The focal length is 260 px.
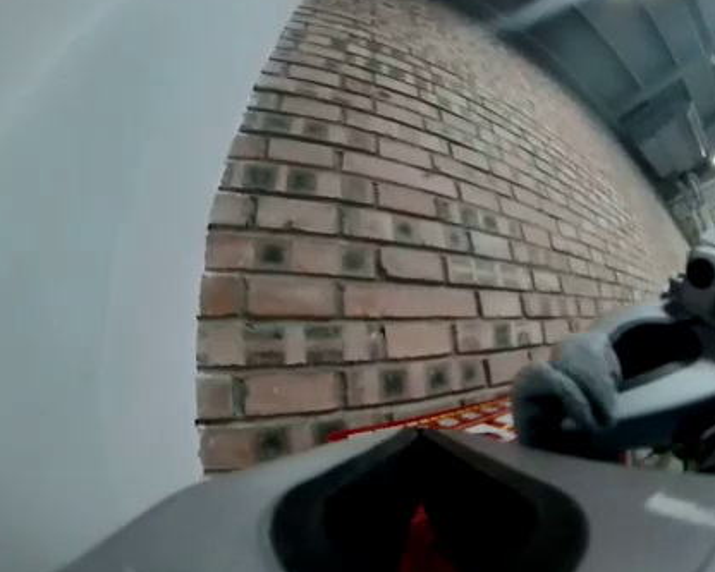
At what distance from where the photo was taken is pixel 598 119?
4.593 feet

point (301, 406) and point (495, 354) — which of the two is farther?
point (495, 354)

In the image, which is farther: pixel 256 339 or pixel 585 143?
pixel 585 143

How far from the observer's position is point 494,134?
614mm

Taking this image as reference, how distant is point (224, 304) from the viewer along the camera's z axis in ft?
1.022

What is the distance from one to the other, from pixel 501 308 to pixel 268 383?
406mm

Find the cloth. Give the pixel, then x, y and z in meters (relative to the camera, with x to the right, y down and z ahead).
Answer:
[573,383], at (0.080, 0.037, 0.073)

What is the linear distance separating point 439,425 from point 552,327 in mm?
395

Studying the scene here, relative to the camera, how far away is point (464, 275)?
0.429 m

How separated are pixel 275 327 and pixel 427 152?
1.455 ft

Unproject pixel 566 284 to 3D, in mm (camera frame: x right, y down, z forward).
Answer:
(523, -11, 526)

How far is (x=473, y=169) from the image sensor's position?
529 millimetres

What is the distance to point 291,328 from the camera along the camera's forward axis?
32.6cm

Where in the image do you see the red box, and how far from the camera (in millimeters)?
(449, 418), 294 millimeters

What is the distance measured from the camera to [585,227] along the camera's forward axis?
2.149 feet

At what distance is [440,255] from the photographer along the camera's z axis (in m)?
0.426

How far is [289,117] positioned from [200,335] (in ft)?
1.246

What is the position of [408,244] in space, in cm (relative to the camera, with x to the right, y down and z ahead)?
(8.1, -6.8, 41.3)

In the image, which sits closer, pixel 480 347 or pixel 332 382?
pixel 332 382
